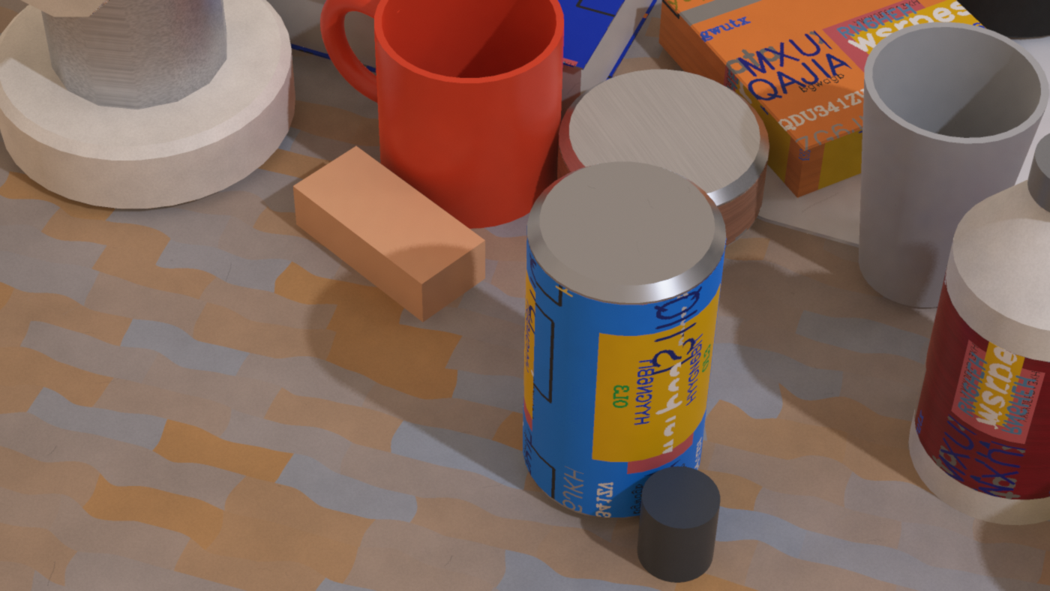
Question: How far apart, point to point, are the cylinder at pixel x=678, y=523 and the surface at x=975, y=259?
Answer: 5.3 inches

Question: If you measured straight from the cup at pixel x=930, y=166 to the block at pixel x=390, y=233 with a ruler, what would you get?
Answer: 8.3 inches

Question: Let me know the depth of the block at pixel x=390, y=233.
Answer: 33.4 inches

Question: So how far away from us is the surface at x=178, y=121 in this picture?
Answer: 34.3 inches

